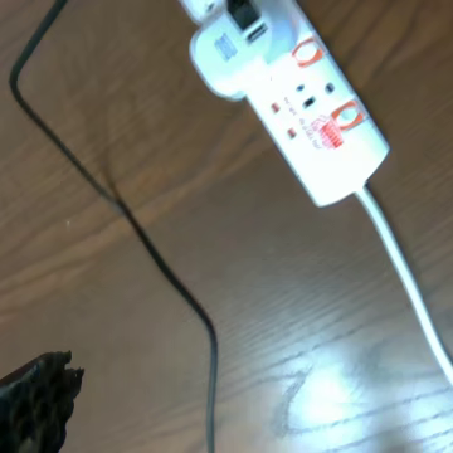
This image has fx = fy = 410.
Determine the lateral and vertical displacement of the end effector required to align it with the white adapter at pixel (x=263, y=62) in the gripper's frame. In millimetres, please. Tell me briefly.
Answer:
Move 2mm to the right and 57mm up.
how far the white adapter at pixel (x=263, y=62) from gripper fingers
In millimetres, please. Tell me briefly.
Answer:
Around 226mm, I'd say.
